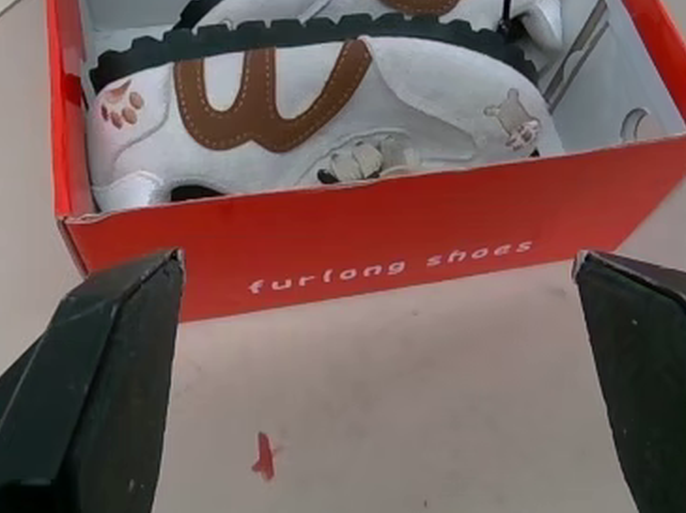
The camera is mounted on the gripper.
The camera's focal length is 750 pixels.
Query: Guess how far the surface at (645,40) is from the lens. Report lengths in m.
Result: I'd estimate 0.253 meters.
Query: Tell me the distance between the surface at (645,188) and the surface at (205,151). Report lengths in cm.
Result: Straight line: 14.2 centimeters.
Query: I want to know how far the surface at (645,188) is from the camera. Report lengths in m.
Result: 0.245 meters or so.
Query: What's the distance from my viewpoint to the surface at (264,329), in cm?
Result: About 26.5 centimeters from the camera.
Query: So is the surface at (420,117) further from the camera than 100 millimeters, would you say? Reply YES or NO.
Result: YES
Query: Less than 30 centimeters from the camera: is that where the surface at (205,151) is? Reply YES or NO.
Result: YES
